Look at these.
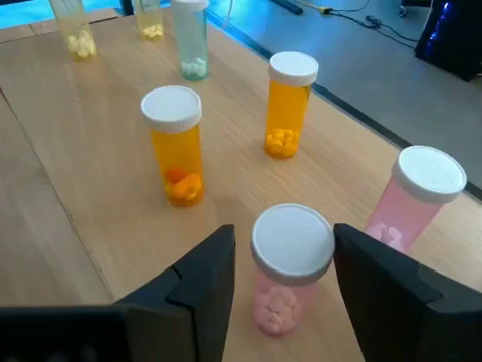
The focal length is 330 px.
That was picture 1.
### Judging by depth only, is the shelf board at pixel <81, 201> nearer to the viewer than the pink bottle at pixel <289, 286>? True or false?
False.

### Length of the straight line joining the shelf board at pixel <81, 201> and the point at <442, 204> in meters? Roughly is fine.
0.18

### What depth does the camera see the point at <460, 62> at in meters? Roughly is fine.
2.18

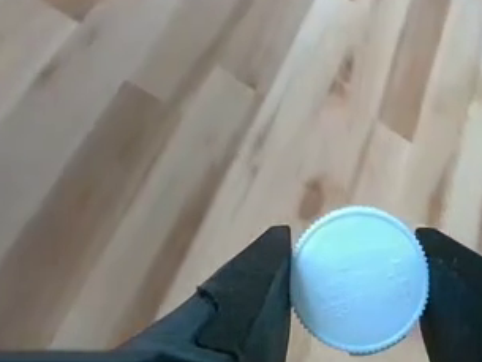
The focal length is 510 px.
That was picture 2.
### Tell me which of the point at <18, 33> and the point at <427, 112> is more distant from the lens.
point at <427, 112>

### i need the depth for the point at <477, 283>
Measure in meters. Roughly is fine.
0.07

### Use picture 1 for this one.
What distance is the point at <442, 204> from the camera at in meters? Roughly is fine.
0.13

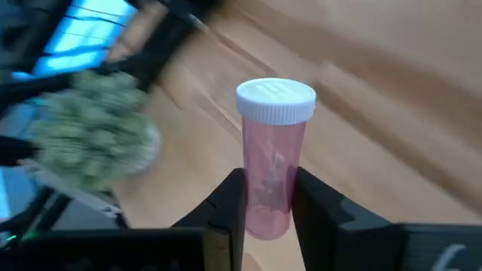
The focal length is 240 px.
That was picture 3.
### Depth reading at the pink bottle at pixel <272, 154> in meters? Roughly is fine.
0.09

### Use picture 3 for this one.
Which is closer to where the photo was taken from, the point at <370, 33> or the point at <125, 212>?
point at <370, 33>

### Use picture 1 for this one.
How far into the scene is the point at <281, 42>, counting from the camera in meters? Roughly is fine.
2.45

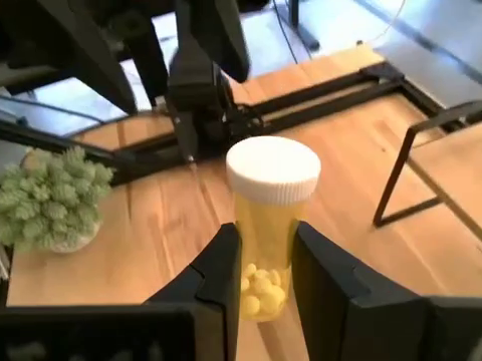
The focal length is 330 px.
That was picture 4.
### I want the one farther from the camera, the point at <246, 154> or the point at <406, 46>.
point at <406, 46>

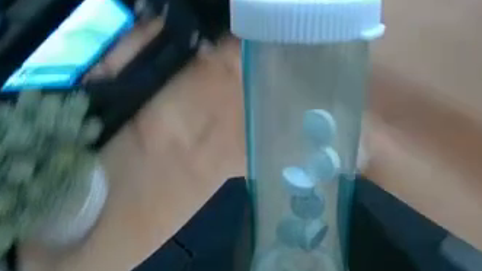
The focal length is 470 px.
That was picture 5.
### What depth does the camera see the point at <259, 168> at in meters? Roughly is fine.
0.10

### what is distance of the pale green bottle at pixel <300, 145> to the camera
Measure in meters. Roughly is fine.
0.09

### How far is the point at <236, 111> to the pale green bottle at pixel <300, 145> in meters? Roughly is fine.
0.35

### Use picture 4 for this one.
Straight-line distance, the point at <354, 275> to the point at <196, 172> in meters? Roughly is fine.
0.49

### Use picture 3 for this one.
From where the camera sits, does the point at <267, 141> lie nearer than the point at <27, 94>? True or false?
True.

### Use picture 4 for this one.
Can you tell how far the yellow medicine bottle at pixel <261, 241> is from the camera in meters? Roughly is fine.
0.10

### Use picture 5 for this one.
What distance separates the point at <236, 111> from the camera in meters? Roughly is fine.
0.44

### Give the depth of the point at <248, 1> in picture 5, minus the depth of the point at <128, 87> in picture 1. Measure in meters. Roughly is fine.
-0.17

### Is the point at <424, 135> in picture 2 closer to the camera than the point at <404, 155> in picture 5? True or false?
False.

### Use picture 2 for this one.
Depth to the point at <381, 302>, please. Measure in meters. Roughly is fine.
0.09

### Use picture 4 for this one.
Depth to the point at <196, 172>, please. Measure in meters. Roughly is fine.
0.55

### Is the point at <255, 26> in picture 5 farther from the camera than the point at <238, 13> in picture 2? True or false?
False.

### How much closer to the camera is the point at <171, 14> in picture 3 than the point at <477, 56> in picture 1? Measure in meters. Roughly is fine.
1.70

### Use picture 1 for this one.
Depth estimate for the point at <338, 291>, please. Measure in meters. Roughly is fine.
0.16

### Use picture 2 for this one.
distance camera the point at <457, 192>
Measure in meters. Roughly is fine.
0.43

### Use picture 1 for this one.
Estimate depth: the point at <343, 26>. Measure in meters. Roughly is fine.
2.69

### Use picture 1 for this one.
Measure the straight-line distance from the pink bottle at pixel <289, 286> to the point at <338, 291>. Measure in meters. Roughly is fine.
0.07

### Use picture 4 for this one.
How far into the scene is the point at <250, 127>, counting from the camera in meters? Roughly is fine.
0.57

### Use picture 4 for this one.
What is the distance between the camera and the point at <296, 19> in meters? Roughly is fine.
2.53

